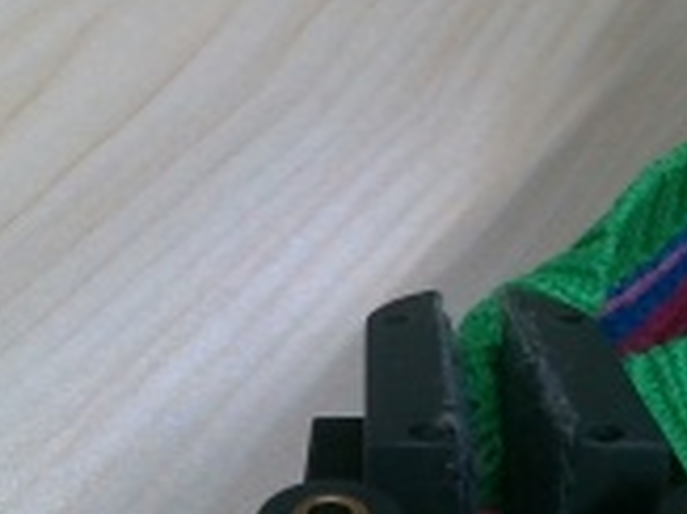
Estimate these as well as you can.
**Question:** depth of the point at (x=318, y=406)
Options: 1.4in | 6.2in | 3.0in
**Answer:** 6.2in

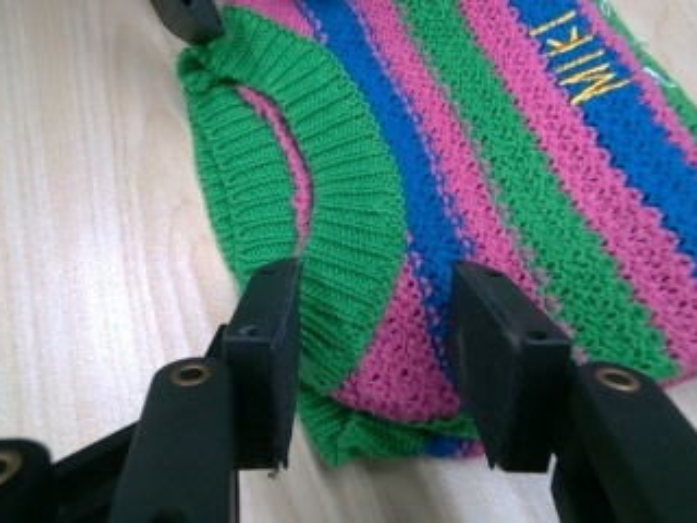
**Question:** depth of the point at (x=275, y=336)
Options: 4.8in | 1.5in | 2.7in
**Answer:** 2.7in

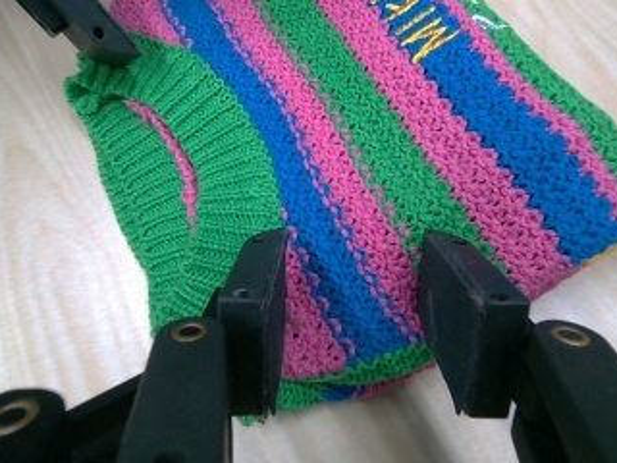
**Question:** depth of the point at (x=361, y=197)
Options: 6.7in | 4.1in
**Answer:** 4.1in

